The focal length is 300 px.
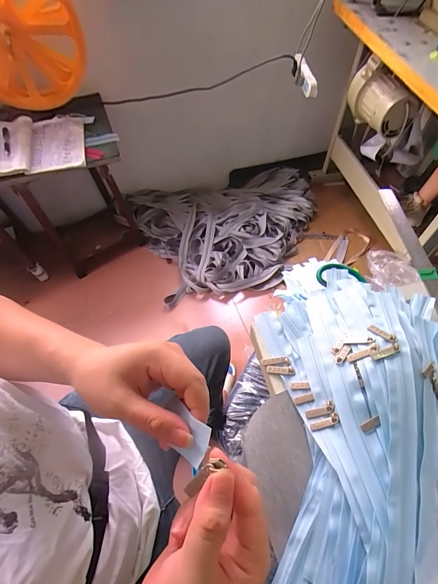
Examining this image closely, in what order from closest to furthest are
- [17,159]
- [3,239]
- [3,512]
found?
[3,512]
[17,159]
[3,239]

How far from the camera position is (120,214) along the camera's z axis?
1.43m

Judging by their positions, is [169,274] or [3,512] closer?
[3,512]

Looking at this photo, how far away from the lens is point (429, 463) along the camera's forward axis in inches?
10.88

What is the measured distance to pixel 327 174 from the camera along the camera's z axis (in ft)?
5.27

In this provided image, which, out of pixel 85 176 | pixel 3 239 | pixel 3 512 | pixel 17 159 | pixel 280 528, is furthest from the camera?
pixel 85 176

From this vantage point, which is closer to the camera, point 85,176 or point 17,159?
point 17,159

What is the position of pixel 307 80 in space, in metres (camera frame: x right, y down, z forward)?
(0.339, -0.757, 1.170)

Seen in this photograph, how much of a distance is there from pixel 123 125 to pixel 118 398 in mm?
1706

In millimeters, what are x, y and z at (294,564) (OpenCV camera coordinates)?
(78, 282, 262)

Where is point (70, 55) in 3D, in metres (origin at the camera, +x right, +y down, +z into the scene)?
(-0.392, -0.629, 0.962)

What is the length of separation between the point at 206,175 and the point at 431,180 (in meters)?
1.09

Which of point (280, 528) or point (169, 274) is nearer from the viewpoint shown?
point (280, 528)

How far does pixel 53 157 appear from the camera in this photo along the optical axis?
996 mm

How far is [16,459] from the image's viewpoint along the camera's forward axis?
269mm

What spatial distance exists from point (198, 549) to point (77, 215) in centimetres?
152.6

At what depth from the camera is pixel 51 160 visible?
98.8cm

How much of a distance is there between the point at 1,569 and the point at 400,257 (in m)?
1.35

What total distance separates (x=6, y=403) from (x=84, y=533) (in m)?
0.16

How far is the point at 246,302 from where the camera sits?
1323mm

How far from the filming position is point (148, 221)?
4.724 ft

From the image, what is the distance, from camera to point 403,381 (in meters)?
0.30

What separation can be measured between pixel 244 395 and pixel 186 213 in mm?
911
